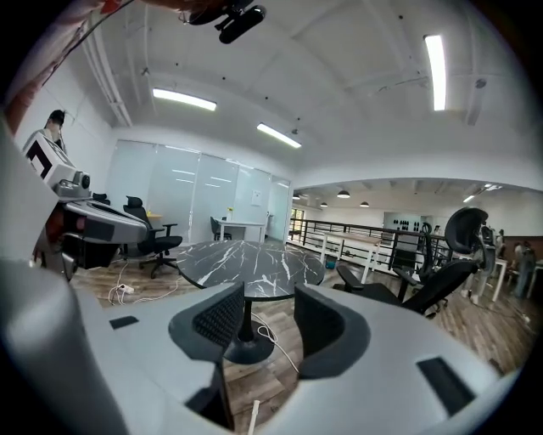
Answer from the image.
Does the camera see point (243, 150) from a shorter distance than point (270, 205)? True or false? True
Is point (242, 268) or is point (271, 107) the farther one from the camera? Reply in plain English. Comparing point (242, 268) with point (271, 107), the object at greater depth is point (271, 107).
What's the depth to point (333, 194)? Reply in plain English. Point (333, 194) lies at roughly 4.56 m from the camera.
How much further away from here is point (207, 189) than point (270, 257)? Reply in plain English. The difference in camera distance, point (207, 189) minus point (270, 257), is 2.13 m.
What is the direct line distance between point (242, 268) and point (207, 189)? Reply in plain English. As the crow flies, point (242, 268) to point (207, 189) is 2.91 m.
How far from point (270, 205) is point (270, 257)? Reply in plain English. distance from point (270, 257) to point (270, 205) is roughly 3.84 m
